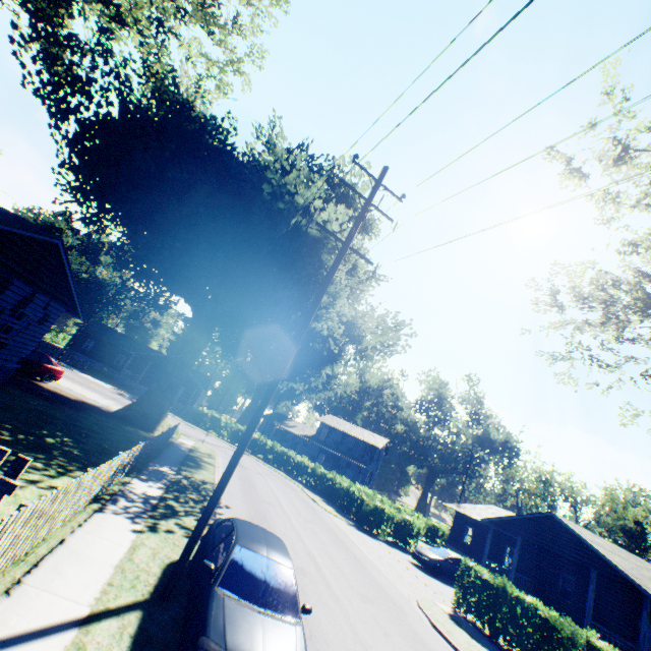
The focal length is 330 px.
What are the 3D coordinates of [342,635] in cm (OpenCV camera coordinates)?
(42, 784, 823)

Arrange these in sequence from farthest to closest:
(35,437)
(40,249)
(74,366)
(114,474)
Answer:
1. (74,366)
2. (40,249)
3. (35,437)
4. (114,474)

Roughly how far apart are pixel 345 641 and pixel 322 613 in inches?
39.1

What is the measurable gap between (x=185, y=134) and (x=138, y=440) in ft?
53.8

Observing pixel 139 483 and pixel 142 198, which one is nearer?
pixel 139 483

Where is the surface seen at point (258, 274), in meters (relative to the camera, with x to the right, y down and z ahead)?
(-4.17, -3.22, 20.39)

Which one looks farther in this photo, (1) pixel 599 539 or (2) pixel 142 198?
(1) pixel 599 539

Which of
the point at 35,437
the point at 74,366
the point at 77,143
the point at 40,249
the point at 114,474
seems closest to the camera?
the point at 114,474

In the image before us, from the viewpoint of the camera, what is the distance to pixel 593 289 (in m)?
16.8

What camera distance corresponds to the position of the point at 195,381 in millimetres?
48656

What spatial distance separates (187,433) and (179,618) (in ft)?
86.3

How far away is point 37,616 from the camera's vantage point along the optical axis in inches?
180

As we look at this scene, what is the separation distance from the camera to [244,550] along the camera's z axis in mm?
6211

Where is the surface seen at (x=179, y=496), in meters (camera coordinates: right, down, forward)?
(-5.41, 6.36, 12.07)

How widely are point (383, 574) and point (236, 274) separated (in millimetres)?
18575

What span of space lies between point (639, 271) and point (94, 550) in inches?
758

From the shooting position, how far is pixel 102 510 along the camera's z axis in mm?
8367

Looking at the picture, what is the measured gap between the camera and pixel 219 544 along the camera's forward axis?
665 centimetres

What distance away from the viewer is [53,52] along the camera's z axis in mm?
14477

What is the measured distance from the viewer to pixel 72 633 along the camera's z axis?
4578mm

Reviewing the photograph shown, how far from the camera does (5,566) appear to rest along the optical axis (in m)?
5.09

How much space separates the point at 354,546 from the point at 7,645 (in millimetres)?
17168

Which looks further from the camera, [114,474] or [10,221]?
[10,221]
